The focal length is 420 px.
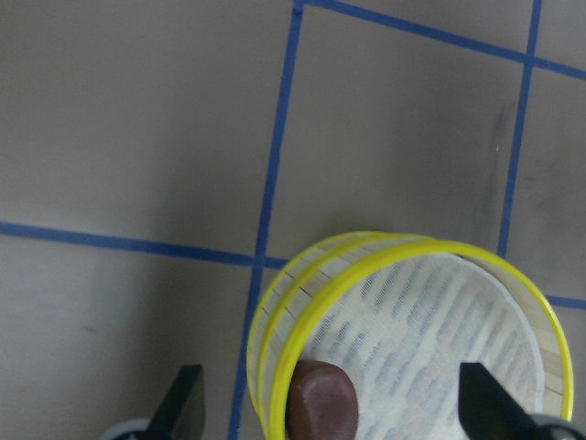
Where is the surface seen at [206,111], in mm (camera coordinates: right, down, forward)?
(-79, -94, 370)

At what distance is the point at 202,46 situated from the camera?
1.207ft

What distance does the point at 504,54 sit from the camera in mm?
431

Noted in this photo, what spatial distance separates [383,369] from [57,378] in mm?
264

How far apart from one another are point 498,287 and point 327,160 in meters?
0.179

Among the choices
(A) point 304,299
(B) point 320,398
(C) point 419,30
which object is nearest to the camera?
(B) point 320,398

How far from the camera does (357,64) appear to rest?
398 mm

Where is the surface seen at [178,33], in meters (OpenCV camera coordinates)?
(-0.102, -0.160, 0.363)

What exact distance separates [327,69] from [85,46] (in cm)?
20.7

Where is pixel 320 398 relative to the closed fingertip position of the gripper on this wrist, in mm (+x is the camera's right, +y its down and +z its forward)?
(3, 55, 109)

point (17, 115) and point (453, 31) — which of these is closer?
point (17, 115)

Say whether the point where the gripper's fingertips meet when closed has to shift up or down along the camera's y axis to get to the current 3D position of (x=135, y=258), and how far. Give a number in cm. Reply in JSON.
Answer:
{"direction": "up", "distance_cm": 2.5}

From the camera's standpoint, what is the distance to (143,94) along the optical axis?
14.10 inches

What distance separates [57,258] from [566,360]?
0.402 metres

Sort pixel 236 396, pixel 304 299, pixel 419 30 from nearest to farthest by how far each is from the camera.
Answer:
pixel 304 299 → pixel 236 396 → pixel 419 30

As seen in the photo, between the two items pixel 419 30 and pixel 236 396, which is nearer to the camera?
pixel 236 396

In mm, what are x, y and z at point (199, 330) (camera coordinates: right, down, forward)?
(-86, 97, 370)

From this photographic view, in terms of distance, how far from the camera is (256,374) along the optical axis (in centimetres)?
32.1

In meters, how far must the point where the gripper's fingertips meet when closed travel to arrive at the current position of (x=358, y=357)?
0.161

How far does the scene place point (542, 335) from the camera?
0.321 metres

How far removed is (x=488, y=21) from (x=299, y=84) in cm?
21.0

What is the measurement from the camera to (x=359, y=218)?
0.401 meters

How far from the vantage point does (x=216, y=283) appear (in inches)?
14.69

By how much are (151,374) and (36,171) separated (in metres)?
0.193

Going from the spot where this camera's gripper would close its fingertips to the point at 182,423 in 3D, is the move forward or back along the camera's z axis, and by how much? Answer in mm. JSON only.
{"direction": "back", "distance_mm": 41}

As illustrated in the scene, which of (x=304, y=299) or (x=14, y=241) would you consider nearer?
(x=304, y=299)

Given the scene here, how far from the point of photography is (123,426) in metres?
0.358
